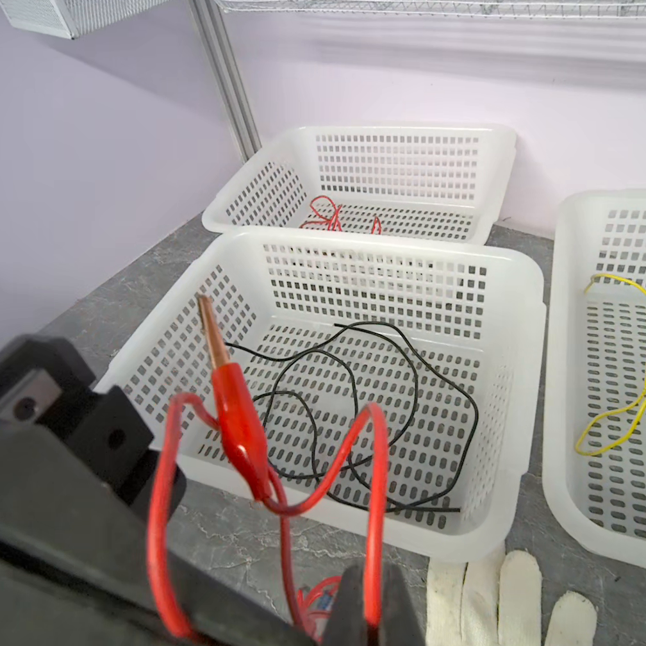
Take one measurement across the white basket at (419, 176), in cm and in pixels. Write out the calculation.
Real span ≈ 35.4 cm
Opposite edges: (236, 173), (506, 185)
Apparent span = √((506 − 236)² + (185 − 173)²) = 270 px
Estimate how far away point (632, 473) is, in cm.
35.8
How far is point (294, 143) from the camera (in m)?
0.662
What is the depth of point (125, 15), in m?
0.485
